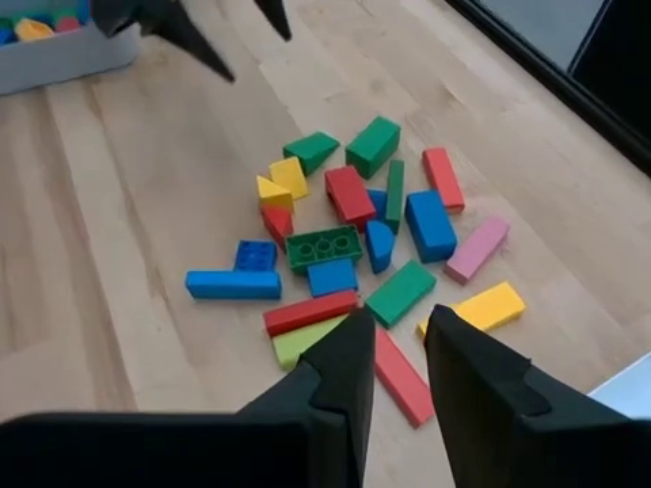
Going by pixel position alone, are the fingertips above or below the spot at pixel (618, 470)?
The fingertips appear above the spot at pixel (618, 470) in the photo.
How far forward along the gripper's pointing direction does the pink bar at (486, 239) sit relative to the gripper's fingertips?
11.2 inches along the approach axis.
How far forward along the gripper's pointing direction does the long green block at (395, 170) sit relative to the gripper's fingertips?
13.2 inches along the approach axis.
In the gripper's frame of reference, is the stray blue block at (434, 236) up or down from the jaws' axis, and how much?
You'd move 2.8 inches down.
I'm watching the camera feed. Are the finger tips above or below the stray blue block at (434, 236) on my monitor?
In the frame, the finger tips are below the stray blue block at (434, 236).
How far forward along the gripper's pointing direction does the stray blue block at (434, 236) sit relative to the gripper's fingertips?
10.6 inches along the approach axis.
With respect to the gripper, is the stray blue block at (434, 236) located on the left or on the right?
Right, that's it.
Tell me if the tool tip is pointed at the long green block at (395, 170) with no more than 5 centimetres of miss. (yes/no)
Yes
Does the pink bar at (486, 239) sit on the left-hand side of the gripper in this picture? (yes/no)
No
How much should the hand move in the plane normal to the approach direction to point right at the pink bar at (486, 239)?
Shift 4.0 inches right and 3.2 inches down.
